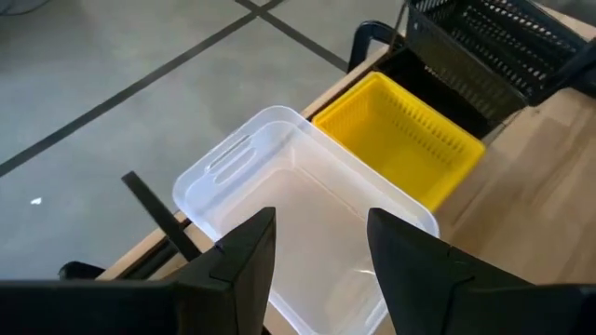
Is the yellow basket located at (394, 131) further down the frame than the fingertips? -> no
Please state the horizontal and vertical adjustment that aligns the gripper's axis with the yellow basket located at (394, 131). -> right: 11.9 cm; down: 3.6 cm
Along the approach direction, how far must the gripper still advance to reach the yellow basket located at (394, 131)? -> 31.3 cm
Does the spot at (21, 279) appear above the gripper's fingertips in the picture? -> no
